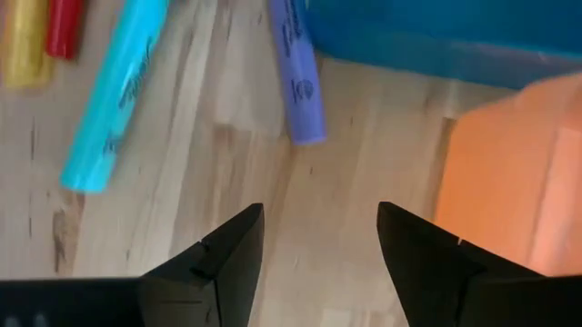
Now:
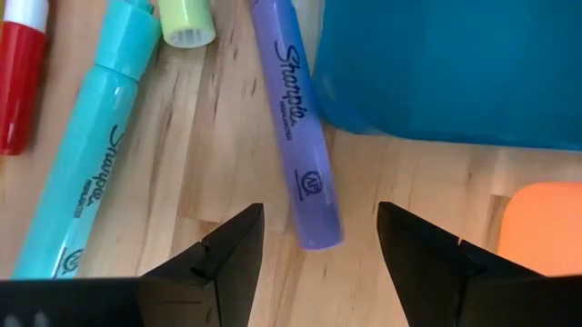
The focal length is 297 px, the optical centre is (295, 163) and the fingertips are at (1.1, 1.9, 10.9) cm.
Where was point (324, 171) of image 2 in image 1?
[314, 83]
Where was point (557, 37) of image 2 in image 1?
out of view
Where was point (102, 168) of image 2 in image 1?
[139, 70]
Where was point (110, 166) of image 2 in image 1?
[145, 70]
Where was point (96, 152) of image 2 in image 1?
[135, 57]
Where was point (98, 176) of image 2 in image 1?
[137, 77]
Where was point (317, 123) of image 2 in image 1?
[310, 46]
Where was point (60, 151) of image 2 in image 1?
[106, 55]
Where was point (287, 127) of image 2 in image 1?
[287, 46]
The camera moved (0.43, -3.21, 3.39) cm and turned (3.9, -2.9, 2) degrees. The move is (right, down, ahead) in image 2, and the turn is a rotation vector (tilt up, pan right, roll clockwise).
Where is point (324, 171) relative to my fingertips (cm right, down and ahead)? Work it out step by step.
Same point in image 1: (314, 83)
Lens distortion: small
Without the rotation = (314, 83) rotated by (-3.9, 2.9, -2) degrees = (326, 103)
Parallax in y = 103 - 171 = -68 px
Pixels from centre = 103 - 163 = -60 px
Depth = (focal length * move down - pixels from centre * move ahead) / parallax = (297 * (-3.21) - (-60) * 3.39) / (-68) = (-953.37 - (-203.4)) / (-68) = -749.97 / (-68) = 11.0 cm
Right of the camera = (x - centre x) * depth / focal length = (324 - 295) * 11.0 / 297 = 1.1 cm
Down from the camera = (y - centre y) * depth / focal length = (171 - 163) * 11.0 / 297 = 0.3 cm
Offset = (right, down, depth) - fingertips = (1.1, 0.3, 11.0) - (1.1, 1.9, 10.9) = (0.0, -1.6, 0.1) cm
Between the fingers? maybe
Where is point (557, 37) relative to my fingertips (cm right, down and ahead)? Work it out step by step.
Same point in image 1: out of view, so can't triangulate
Depth ≈ 13.1 cm
Right of the camera ≈ 11.8 cm
Down from the camera ≈ -5.7 cm
Offset = (right, down, depth) - fingertips = (11.8, -5.7, 13.1) - (1.1, 1.9, 10.9) = (10.7, -7.6, 2.2) cm
Between the fingers? no
